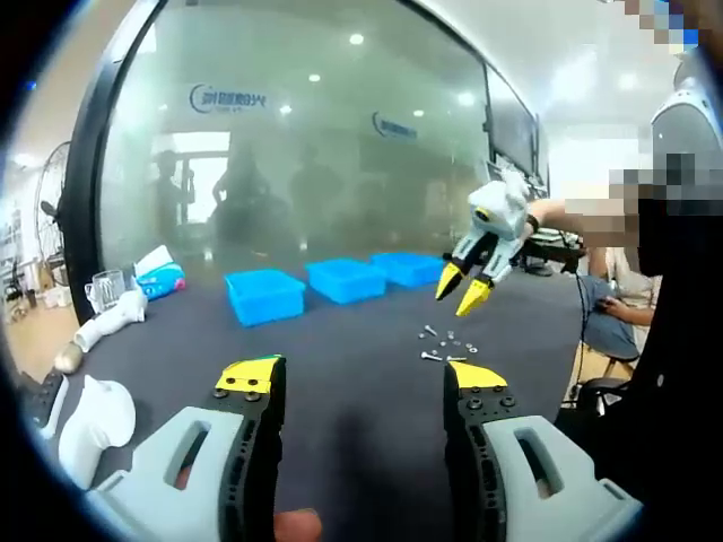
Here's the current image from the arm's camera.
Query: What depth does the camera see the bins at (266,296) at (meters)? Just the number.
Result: 0.340
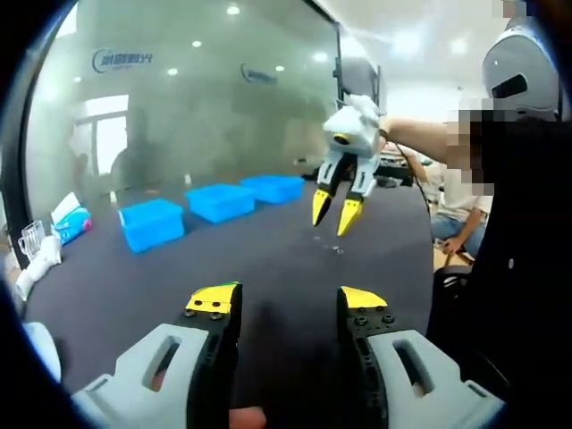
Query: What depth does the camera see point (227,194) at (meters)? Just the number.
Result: 0.490
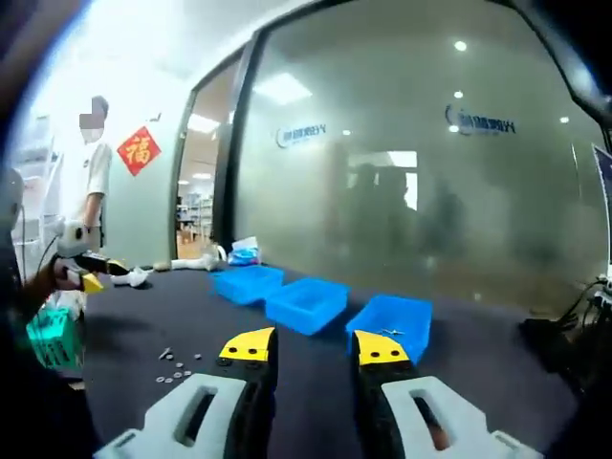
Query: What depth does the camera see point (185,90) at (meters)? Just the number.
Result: 1.277
